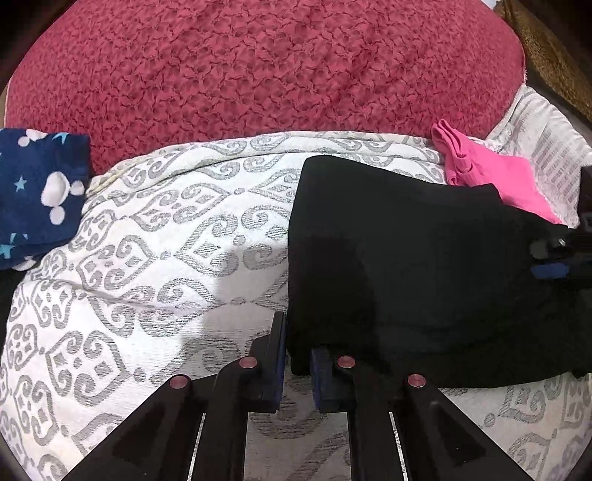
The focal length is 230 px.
<question>What's the camera's distance to pixel (147,321)?</question>
<answer>13.3 cm.</answer>
<question>Q: distance between pixel (300,245) and pixel (220,262)?</question>
<answer>6.1 cm.</answer>
<question>I need to know: is pixel (220,262) nearer the camera than pixel (172,99) is?</question>
<answer>Yep.</answer>
<question>I need the actual distance from pixel (297,276) to pixel (147,321), not the on-screen one.</question>
<answer>11.3 cm.</answer>
<question>What is the distance between the camera and pixel (397,391)?</question>
<answer>6.3 cm.</answer>
<question>What's the depth of pixel (300,245) in this frame?</question>
<answer>16.7 cm.</answer>
<question>Is pixel (297,276) at less than 40 cm from the camera?</question>
<answer>Yep.</answer>
<question>What's the distance from my viewpoint to pixel (433,212)?</question>
<answer>16.7 cm.</answer>
